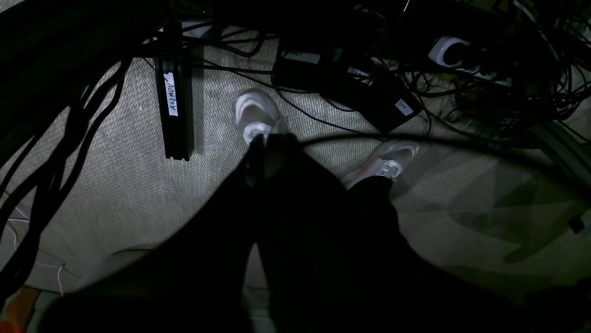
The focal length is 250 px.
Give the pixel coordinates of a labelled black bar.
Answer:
(173, 107)

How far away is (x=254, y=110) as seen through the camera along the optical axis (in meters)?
0.269
